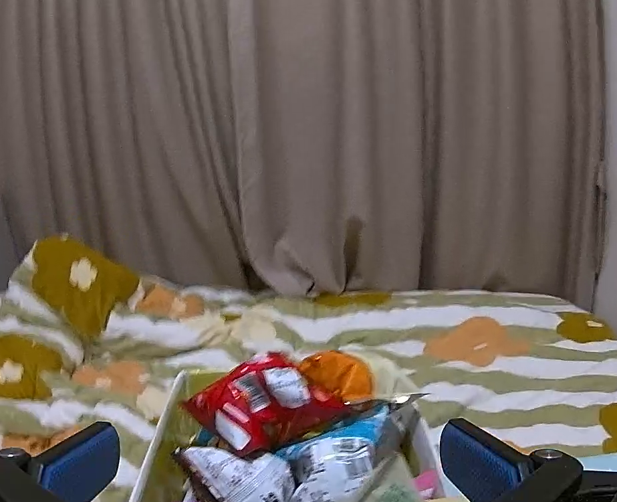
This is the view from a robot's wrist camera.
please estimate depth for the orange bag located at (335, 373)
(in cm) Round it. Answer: 45 cm
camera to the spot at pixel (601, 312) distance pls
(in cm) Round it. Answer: 156 cm
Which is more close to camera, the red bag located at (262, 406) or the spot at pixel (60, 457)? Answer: The spot at pixel (60, 457)
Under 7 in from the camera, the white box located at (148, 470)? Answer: No
